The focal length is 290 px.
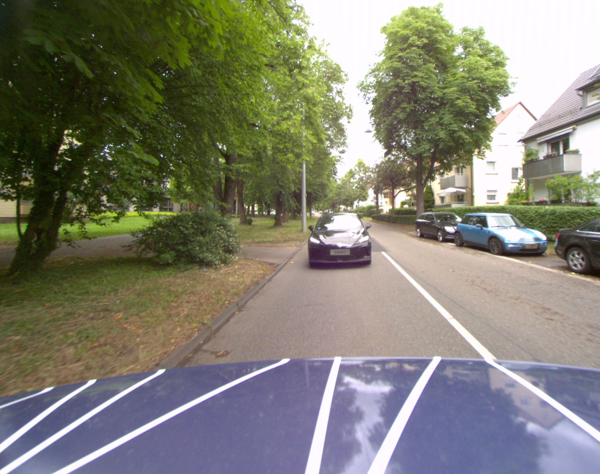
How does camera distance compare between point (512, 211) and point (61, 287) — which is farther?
point (512, 211)

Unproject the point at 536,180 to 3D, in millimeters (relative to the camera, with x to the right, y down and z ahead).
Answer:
(16961, -3943, 18595)

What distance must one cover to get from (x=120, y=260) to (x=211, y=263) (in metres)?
3.53

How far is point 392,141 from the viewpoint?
2464cm

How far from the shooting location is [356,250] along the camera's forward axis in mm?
8176

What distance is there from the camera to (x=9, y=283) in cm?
676

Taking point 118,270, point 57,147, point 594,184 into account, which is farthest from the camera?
point 594,184

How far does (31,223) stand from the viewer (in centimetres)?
687

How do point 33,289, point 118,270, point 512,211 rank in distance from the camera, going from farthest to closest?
point 512,211, point 118,270, point 33,289

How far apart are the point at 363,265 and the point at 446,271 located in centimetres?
231

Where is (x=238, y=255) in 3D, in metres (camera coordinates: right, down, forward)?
(-1.73, 0.51, 9.22)

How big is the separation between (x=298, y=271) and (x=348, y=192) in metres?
59.8

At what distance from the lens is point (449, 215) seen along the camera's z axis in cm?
1453

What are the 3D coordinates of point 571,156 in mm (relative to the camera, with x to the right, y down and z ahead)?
(16089, -4677, 14970)

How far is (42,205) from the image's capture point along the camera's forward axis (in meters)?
6.87

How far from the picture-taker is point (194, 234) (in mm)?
8431

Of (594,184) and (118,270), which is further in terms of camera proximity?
(594,184)

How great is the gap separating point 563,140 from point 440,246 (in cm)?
1310

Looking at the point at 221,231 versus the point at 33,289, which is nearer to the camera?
the point at 33,289

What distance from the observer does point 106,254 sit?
11763 millimetres

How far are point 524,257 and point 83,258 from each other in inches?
581

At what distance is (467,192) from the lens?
2792 cm

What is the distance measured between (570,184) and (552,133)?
17.8ft
